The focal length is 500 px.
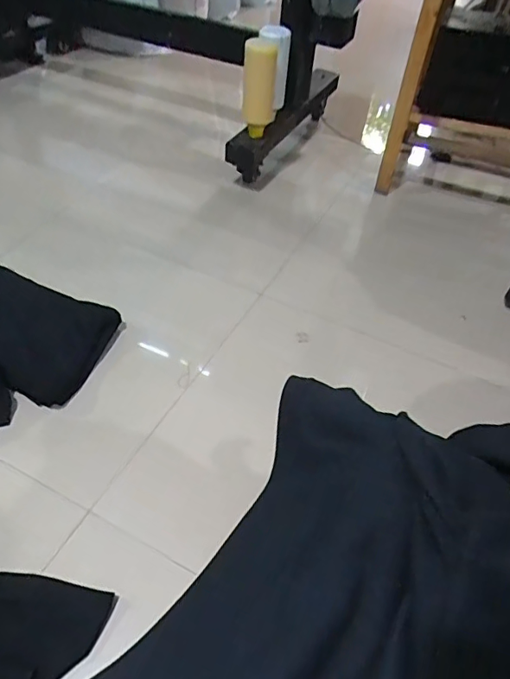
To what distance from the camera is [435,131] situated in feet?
5.370

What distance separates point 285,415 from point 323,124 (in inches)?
70.46

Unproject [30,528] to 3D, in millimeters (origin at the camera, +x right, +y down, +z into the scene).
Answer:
(-345, 291, 775)

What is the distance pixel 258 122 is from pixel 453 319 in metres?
0.818

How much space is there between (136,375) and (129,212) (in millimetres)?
680

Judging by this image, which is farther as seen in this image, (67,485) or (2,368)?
(2,368)

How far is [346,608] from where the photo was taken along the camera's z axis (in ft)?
0.972

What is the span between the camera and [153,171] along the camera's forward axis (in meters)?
1.475

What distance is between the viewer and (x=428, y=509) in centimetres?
30.8

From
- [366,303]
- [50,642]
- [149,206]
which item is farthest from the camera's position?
[149,206]

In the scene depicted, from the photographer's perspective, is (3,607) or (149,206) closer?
(3,607)

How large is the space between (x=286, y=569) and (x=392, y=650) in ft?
0.241

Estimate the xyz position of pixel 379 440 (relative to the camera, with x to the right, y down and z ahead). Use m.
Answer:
(0.090, 0.072, 0.362)

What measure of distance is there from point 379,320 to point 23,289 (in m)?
0.764

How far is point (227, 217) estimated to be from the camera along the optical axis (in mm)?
1418

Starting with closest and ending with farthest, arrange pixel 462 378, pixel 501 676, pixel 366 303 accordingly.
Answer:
pixel 501 676
pixel 462 378
pixel 366 303

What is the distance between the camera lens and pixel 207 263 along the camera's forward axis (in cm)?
149.4

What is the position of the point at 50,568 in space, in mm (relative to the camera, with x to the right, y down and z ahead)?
(-298, 335, 735)

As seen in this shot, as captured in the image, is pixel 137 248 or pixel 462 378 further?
pixel 137 248

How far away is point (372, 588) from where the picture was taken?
29.8 centimetres

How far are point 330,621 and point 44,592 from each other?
0.573m

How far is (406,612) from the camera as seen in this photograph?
0.961 feet

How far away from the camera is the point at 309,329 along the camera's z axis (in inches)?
43.62
